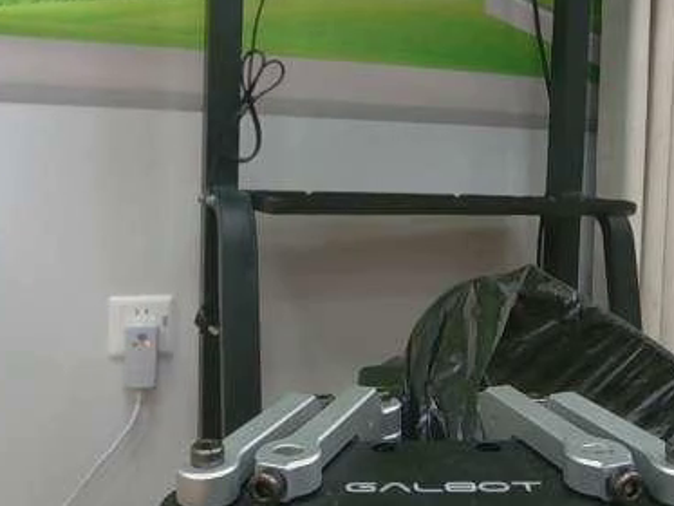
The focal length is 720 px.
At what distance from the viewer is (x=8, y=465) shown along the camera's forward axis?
995 mm

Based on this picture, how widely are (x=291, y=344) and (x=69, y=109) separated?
1.492ft

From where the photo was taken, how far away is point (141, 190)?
1.00 metres

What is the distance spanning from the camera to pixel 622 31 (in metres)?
1.07

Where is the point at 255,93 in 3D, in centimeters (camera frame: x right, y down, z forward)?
(-11.6, -22.9, 101.9)

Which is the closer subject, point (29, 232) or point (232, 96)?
point (232, 96)

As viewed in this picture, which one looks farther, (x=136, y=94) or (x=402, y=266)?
(x=402, y=266)

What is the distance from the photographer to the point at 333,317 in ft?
3.62

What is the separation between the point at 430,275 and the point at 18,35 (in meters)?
0.68

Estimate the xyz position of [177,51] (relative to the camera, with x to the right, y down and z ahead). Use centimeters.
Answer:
(-22.0, -28.0, 98.9)

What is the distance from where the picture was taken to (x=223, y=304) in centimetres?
77.5

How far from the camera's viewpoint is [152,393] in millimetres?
1035

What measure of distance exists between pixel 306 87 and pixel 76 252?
394 millimetres

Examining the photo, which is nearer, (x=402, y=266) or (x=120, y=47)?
(x=120, y=47)

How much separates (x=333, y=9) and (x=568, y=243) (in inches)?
19.66

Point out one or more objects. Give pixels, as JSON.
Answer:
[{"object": "crinkly black liner", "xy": [599, 369]}]

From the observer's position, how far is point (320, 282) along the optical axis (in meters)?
1.09

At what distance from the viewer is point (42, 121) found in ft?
3.13
